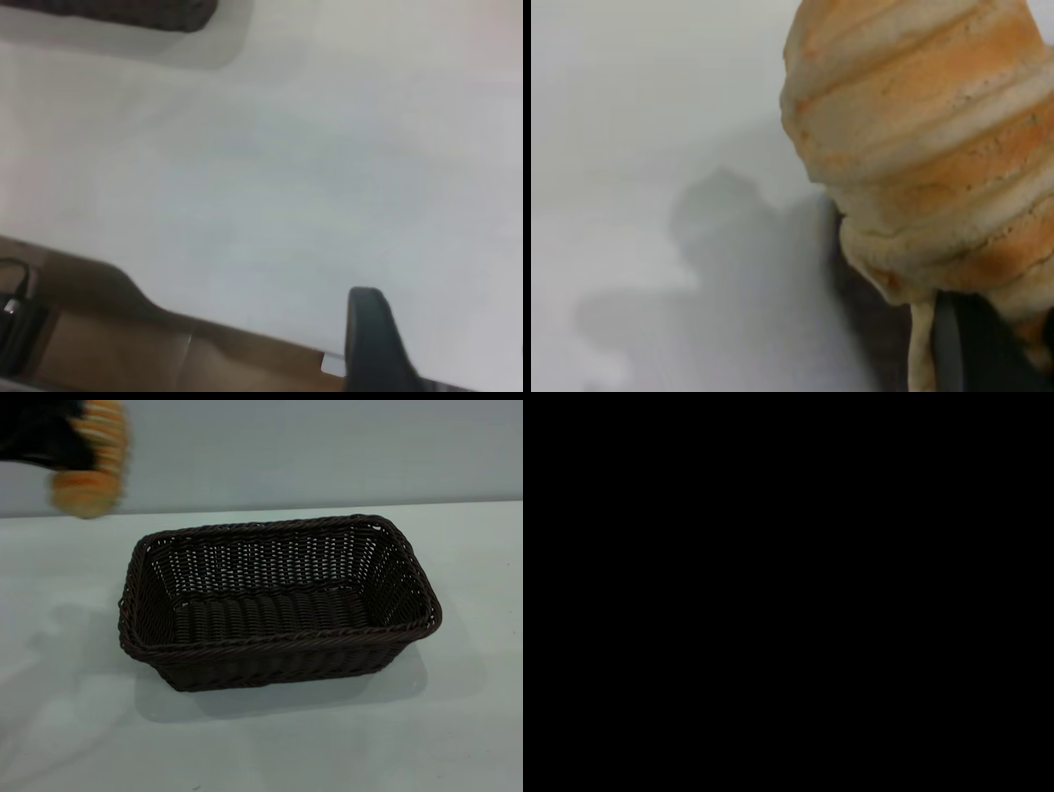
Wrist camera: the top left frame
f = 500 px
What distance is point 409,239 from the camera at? 420 millimetres
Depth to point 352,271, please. 411 millimetres
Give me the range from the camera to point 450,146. 447 millimetres
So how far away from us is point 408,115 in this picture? 456 millimetres
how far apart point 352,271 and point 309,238 45 millimetres
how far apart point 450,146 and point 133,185 282 millimetres
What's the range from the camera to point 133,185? 431 millimetres
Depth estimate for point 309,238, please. 419 millimetres
